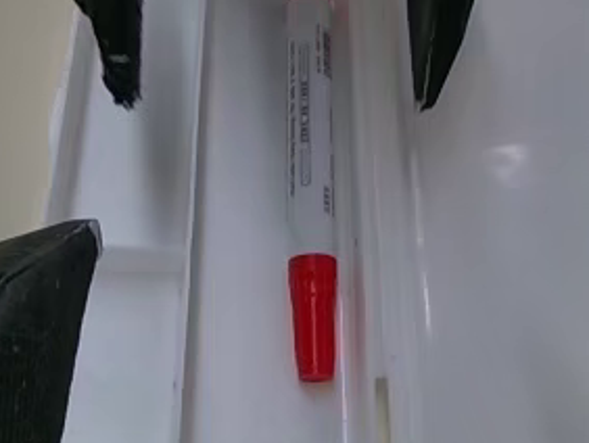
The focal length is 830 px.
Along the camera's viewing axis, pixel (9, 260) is 82 mm out.
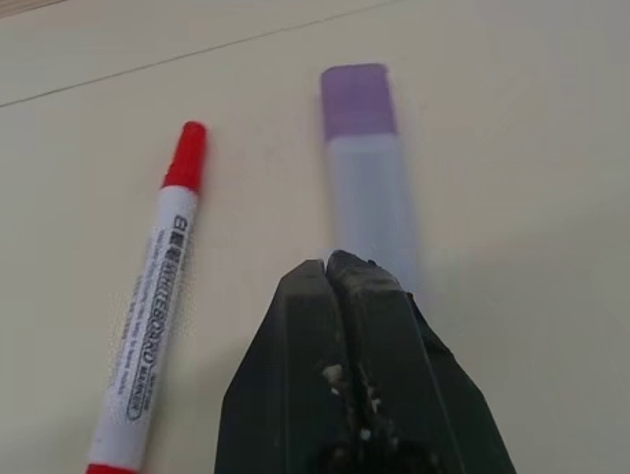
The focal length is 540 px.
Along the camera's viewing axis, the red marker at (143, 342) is 168 mm out.
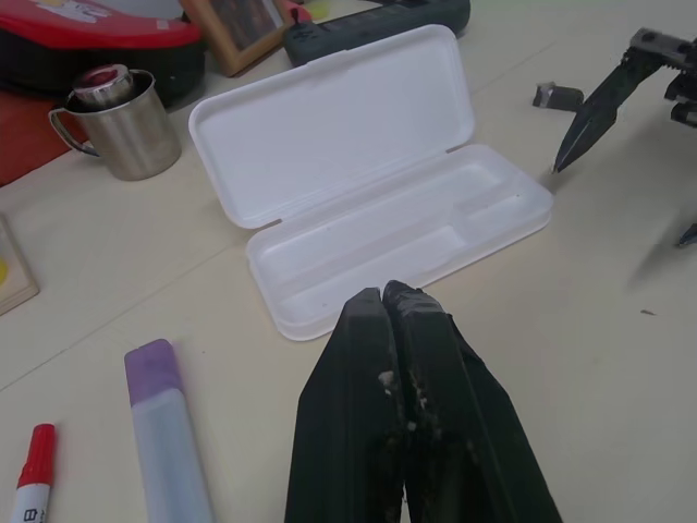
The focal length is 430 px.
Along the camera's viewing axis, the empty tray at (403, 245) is 301 mm out.
